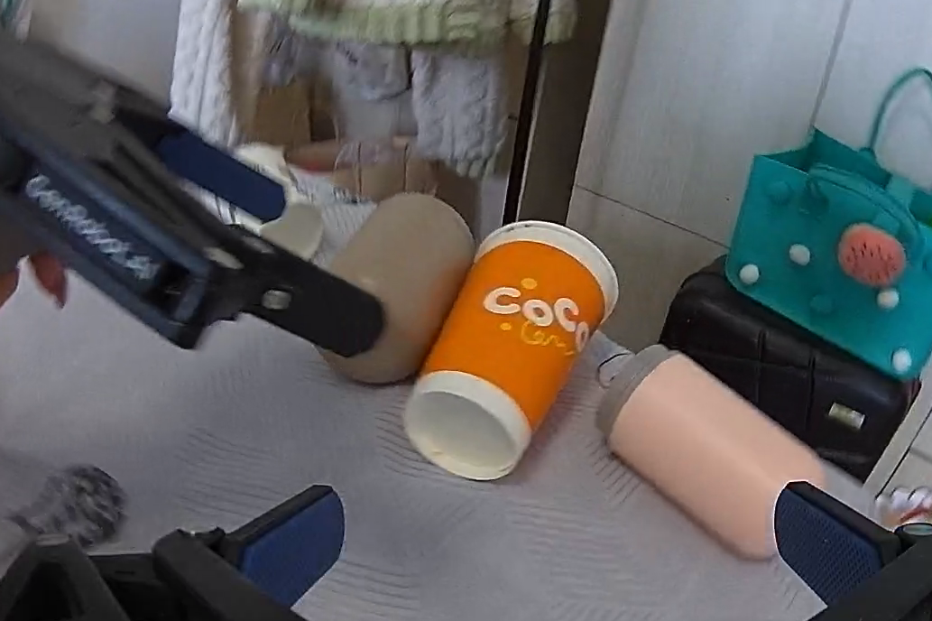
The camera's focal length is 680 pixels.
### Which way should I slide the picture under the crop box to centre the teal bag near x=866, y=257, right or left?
left

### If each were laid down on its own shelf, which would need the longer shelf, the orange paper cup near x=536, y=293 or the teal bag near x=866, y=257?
the teal bag

